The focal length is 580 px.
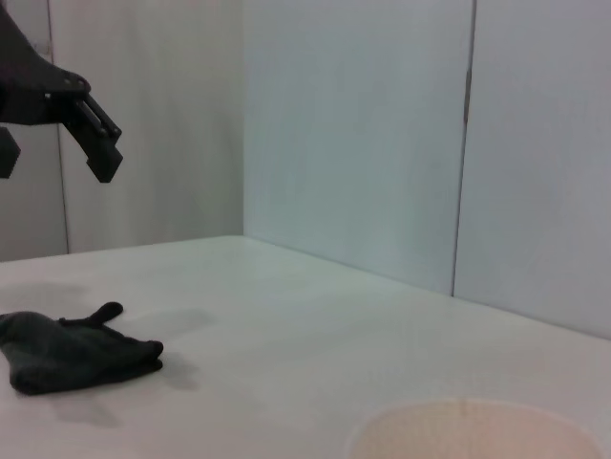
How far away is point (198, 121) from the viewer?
1218mm

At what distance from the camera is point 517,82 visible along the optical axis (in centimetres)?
50.4

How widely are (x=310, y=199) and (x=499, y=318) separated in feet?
0.964

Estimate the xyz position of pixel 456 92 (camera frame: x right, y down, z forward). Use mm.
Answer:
(137, -132, 551)

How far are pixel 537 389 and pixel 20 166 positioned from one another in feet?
5.152

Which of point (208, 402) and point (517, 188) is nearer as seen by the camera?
point (208, 402)

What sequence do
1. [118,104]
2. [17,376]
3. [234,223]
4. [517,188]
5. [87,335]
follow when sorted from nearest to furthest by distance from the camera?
[17,376]
[87,335]
[517,188]
[234,223]
[118,104]

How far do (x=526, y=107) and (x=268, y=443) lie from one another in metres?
0.355

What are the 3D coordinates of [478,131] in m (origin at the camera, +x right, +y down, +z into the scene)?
(0.154, -0.092, 0.538)

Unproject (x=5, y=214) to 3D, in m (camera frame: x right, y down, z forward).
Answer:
(-0.844, -0.045, 1.606)

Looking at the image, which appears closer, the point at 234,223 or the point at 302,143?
the point at 302,143

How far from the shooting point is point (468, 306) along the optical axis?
1.799 ft

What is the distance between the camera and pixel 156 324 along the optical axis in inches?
18.99

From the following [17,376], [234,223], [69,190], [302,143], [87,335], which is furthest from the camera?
[69,190]

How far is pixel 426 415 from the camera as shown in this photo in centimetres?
34.8

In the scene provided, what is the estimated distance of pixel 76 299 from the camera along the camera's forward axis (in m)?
0.542

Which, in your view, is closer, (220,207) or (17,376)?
(17,376)

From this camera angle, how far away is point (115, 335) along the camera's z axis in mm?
416

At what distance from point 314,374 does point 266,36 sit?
0.509 metres

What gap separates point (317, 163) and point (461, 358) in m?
0.346

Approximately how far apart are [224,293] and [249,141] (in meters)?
0.307

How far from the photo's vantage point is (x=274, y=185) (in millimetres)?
780

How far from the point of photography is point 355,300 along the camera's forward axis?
55.8 centimetres
